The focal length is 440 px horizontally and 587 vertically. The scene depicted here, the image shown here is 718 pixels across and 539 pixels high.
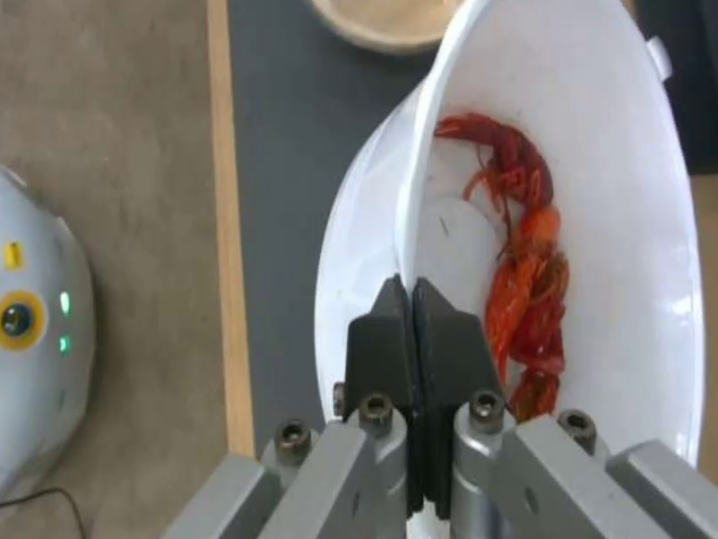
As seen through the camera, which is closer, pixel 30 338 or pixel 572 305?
pixel 572 305

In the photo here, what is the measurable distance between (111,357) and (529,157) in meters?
1.117

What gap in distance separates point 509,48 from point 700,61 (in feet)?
1.504

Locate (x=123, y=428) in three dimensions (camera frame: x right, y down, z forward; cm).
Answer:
(-57.0, 28.9, 107.2)

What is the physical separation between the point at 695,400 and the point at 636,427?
0.029m

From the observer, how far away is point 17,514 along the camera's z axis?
3.310 ft

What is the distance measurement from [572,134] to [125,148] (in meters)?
1.175

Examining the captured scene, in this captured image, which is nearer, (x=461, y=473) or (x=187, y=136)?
(x=461, y=473)

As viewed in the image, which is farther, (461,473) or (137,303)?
(137,303)

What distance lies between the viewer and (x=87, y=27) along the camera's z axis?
1.162 meters

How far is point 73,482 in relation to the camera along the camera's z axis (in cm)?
104.0

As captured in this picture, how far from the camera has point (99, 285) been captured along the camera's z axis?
109.9cm

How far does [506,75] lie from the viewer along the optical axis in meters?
0.224

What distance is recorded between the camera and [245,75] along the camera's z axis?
454 millimetres

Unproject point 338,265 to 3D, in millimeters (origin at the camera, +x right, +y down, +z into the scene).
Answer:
(-8, -1, 177)

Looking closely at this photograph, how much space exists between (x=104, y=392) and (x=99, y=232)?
0.977 ft

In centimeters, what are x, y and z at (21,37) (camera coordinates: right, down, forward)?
(-86.4, -44.6, 113.1)

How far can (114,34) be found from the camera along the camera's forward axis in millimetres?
1173

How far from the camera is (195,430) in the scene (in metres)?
1.100

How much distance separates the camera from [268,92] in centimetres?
45.7

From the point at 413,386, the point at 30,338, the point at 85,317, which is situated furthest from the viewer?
the point at 85,317

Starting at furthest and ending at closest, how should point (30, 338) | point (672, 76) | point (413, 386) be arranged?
1. point (30, 338)
2. point (672, 76)
3. point (413, 386)

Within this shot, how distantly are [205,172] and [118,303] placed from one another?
0.328 meters
